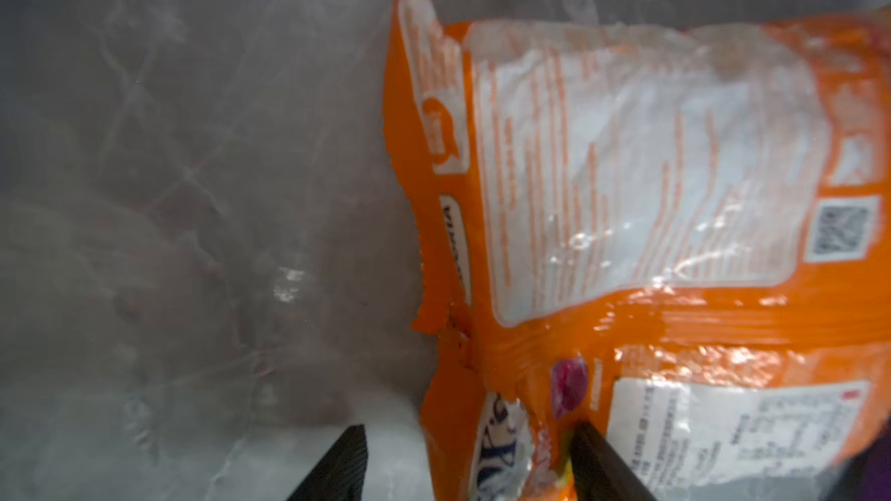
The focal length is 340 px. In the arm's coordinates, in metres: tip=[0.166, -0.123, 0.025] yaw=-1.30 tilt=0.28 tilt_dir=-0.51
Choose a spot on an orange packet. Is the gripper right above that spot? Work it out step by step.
Orange packet: at (689, 204)
Where the gripper would land: (468, 447)
Error right in the picture ≈ 0.039 m
Error up in the picture ≈ 0.065 m
Picture right, in the arm's axes = (cos(yaw), sin(yaw)) = (cos(-1.30), sin(-1.30)) = (0.267, -0.964)
Picture up, in the arm's axes = (-sin(yaw), cos(yaw)) = (0.964, 0.267)
Move = error right * picture right + error up * picture up = 0.039 * (0.267, -0.964) + 0.065 * (0.964, 0.267) = (0.073, -0.020) m
Goal = tip + move = (0.166, -0.123) + (0.073, -0.020) = (0.239, -0.143) m
Distance to move = sqrt(0.073^2 + (-0.020)^2) = 0.076 m
Lined up (within 0.02 m)? 0.076 >= 0.02, so no
